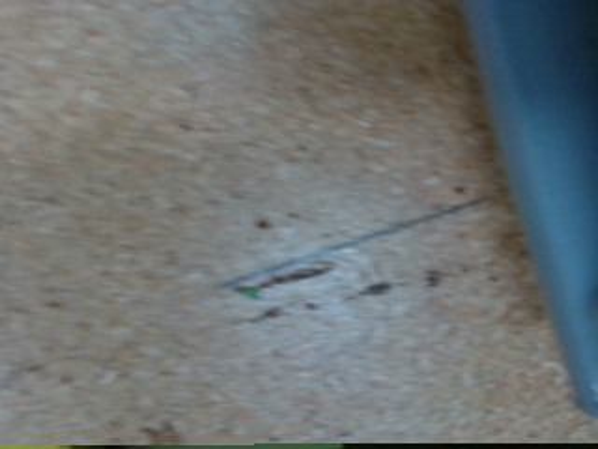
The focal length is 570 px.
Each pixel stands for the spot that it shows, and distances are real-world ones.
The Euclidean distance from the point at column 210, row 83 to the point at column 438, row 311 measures 71 mm.
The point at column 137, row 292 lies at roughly 129 mm from the camera.
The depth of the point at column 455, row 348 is 128 mm.
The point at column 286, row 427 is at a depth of 130 mm.
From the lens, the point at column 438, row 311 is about 128 mm away.
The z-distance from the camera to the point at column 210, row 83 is 125 mm.
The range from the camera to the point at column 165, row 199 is 127 mm.
